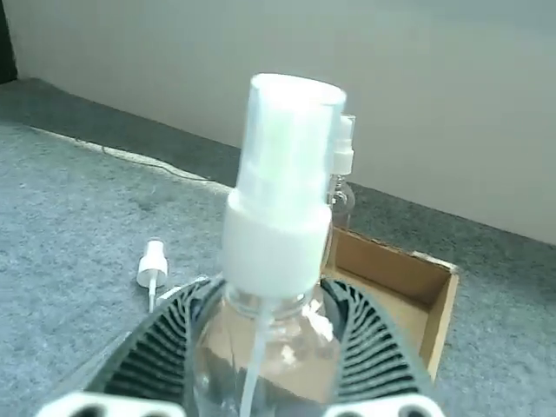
How far apart are the point at column 146, row 366 and the point at column 36, row 350 in real space, point to point, in inches? -> 9.0 inches
Depth to the point at column 36, row 350, please. In inches, please. -> 10.2 inches
Estimate the distance that separates the point at column 347, row 98 and the point at column 182, row 49. In inches, please. -> 8.9 inches
Relative to the camera, is the point at column 513, row 43 nearer than the point at column 182, row 49? Write 1 for yes and 0 for no. -> 1
